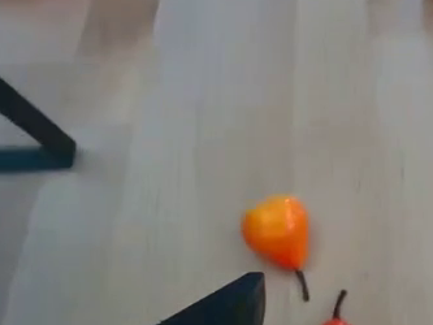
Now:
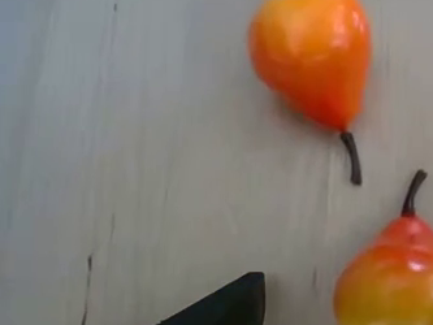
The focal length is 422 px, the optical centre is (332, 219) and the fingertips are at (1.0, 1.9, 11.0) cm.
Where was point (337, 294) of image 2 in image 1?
out of view
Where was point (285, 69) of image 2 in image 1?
[261, 240]
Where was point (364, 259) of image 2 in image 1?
out of view
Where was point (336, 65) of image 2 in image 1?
[290, 238]
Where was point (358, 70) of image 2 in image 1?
[303, 238]
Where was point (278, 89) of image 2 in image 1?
[258, 249]
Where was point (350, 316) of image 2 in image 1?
out of view
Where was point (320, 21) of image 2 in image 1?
[281, 216]
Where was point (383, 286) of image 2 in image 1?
out of view
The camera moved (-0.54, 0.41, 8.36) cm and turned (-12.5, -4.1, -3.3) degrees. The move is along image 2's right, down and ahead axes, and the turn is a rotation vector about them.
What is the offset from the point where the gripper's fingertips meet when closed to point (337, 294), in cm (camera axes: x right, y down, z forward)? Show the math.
Match in image 1: out of view, so can't triangulate
Depth ≈ 9.4 cm
Right of the camera = (x - centre x) × depth / focal length = (337 - 332) × 9.4 / 422 = 0.1 cm
Down from the camera = (y - centre y) × depth / focal length = (294 - 219) × 9.4 / 422 = 1.7 cm
From the fingertips = (right, down, depth) - fingertips = (0.1, 1.7, 9.4) - (1.0, 1.9, 11.0) = (-0.9, -0.2, -1.6) cm
Would closing now pinch that exact spot? yes
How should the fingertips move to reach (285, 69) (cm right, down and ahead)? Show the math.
Match in image 1: (261, 240)
Lens distortion: small
With the camera's turn undone = (261, 240) rotated by (12.5, 4.1, 3.3) degrees = (293, 144)
Shift in y = 144 - 69 = 75 px
Pixels from centre = 144 - 219 = -75 px
Depth = (focal length × move down - pixels from centre × move ahead) / shift = (422 × 0.41 - (-75) × 8.36) / 75 = (173.02 - (-627)) / 75 = 800.02 / 75 = 10.7 cm
Right of the camera = (x - centre x) × depth / focal length = (285 - 332) × 10.7 / 422 = -1.2 cm
Down from the camera = (y - centre y) × depth / focal length = (69 - 219) × 10.7 / 422 = -3.8 cm
From the fingertips = (right, down, depth) - fingertips = (-1.2, -3.8, 10.7) - (1.0, 1.9, 11.0) = (-2.2, -5.7, -0.3) cm
Would closing now pinch that exact spot? no
